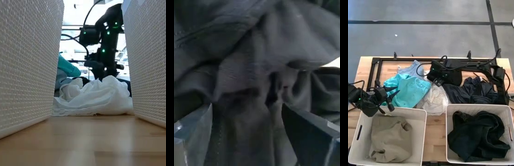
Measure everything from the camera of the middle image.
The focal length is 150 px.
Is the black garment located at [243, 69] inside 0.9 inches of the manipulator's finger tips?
Nope.
